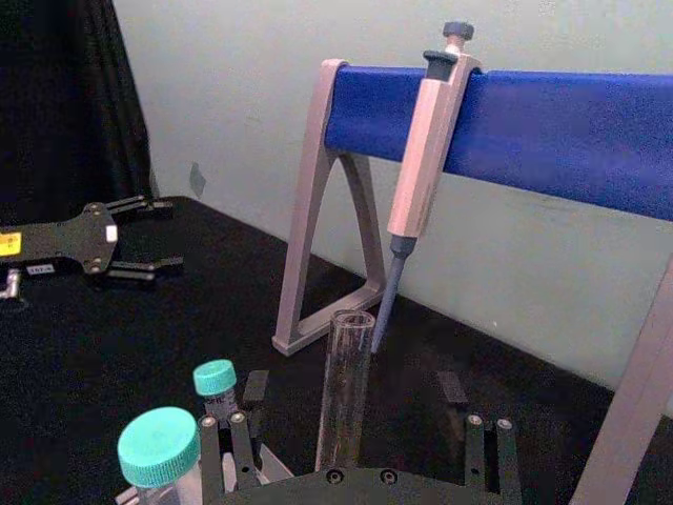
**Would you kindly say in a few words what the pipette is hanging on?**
A blue bar

**depth of the tube at pixel (346, 390)**
Maybe 6.2 inches.

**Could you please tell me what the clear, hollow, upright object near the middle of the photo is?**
It is a clear test tube.

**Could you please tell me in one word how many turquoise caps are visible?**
Two

**Tell me the distance from the viewpoint to the spot at (400, 107).**
Estimated at 12.1 inches.

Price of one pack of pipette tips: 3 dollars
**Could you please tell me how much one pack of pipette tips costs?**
One pack of pipette tips costs 3 dollars.

